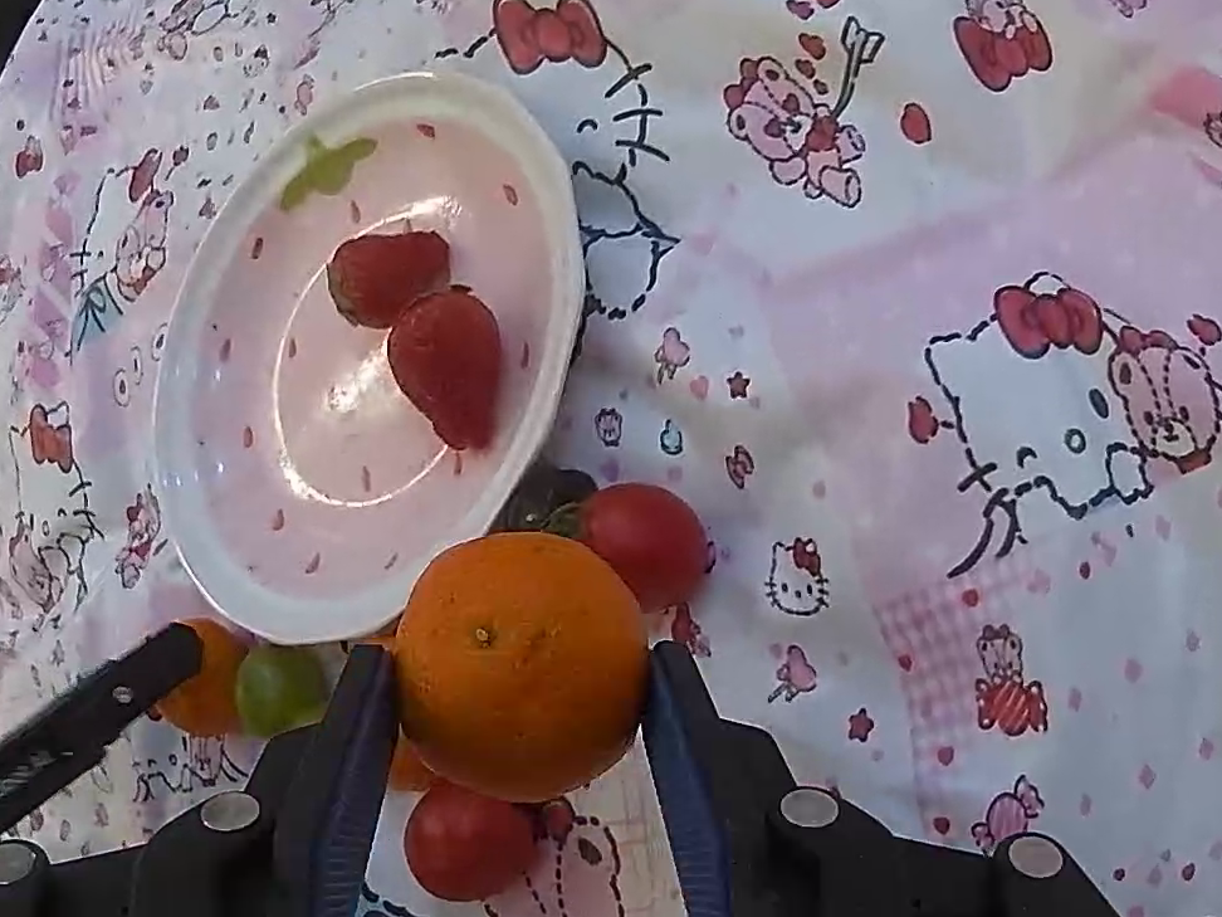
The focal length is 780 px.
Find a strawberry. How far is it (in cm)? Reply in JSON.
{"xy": [441, 350], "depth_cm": 21.6}
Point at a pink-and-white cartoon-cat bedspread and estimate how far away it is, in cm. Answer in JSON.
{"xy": [1036, 54], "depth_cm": 13.6}
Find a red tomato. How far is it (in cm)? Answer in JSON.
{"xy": [470, 843], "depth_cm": 17.2}
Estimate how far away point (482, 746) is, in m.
0.101
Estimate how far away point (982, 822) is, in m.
0.118
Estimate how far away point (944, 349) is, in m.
0.142
